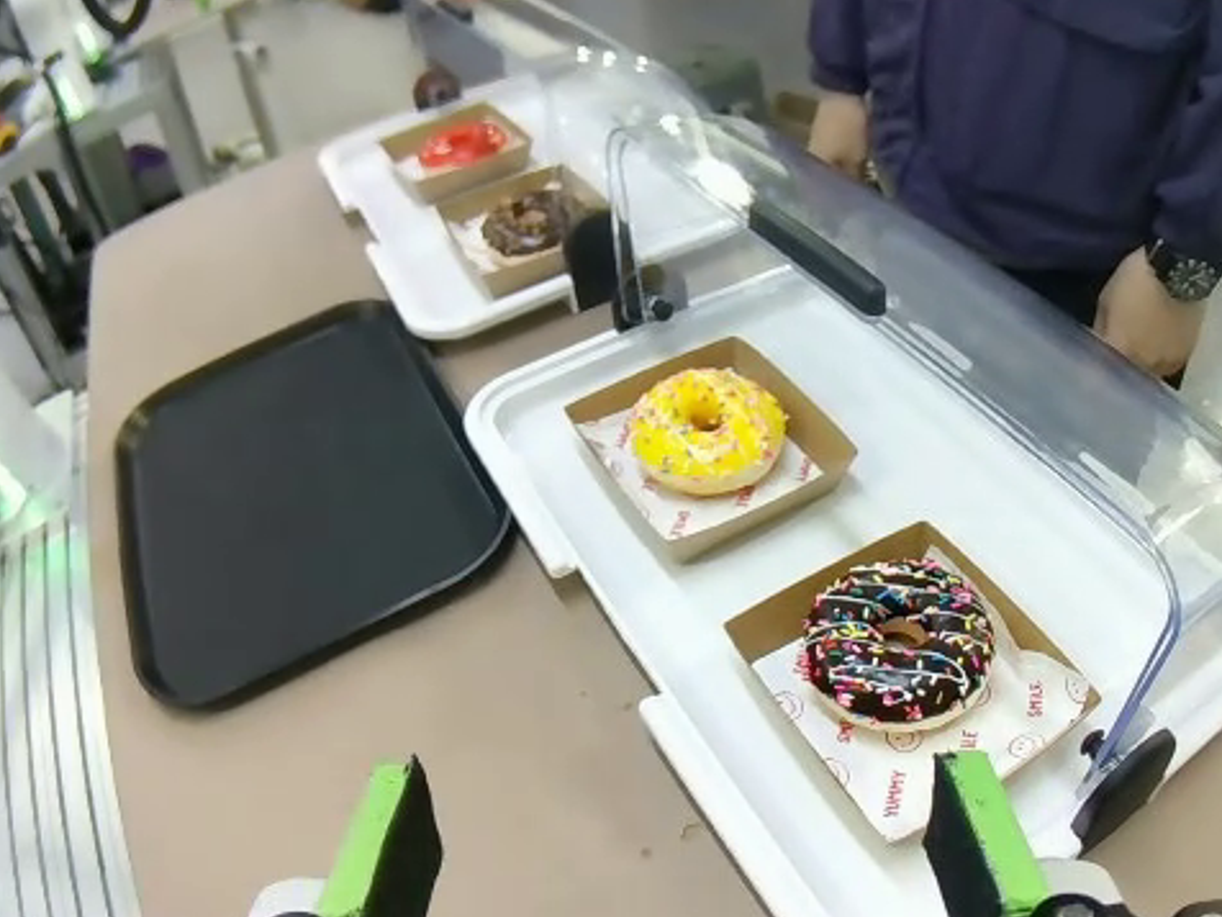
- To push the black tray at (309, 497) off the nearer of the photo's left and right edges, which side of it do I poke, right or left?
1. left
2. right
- 2.
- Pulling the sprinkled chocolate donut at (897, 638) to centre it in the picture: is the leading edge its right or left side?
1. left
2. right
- 1.
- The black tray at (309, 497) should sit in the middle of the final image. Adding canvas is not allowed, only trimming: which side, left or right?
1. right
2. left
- 1.
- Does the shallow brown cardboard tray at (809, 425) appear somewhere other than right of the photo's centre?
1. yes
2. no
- 2.
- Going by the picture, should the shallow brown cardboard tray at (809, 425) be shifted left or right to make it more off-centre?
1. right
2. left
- 1.
